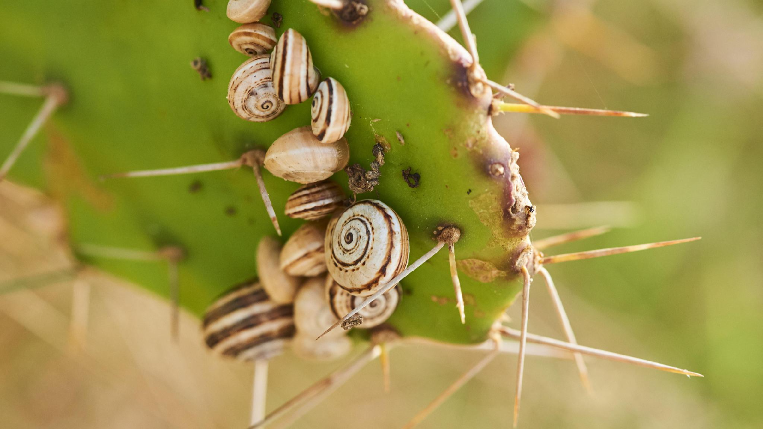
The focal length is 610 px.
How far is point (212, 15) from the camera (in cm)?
10.8
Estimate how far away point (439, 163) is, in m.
0.096
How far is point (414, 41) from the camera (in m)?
0.091
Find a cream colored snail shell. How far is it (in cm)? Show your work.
Position in the image: (365, 246)
Edges: (353, 294), (379, 201)
Span in pixels = √((379 − 353)² + (294 − 201)²) = 97 px
True span ≈ 1.5 cm
Distance from the camera = focal length × true span / span in pixels = 610 × 1.5 / 97 = 9.4 cm
